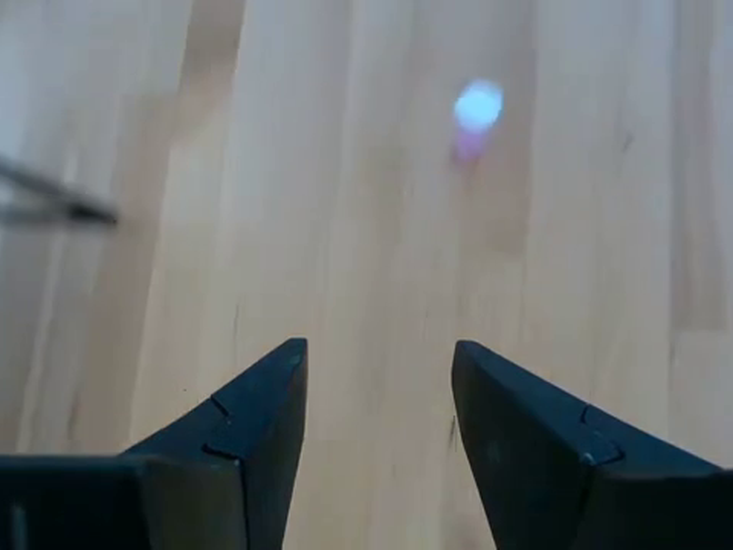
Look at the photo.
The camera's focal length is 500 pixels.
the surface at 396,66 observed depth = 0.388 m
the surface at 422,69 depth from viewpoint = 0.385 m
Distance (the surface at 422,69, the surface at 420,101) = 0.027 m
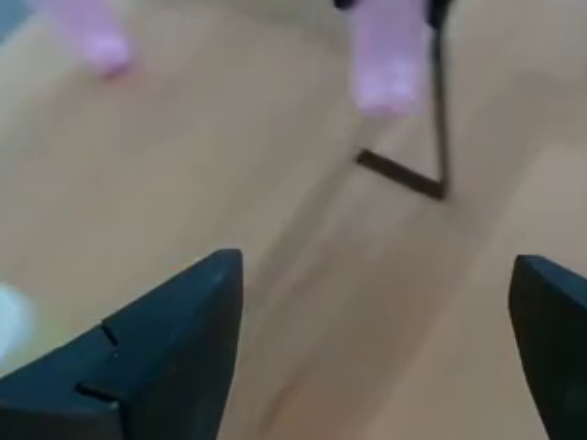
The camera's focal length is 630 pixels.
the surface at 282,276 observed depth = 0.386 m
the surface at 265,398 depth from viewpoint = 0.355 m
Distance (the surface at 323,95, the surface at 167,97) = 0.072 m
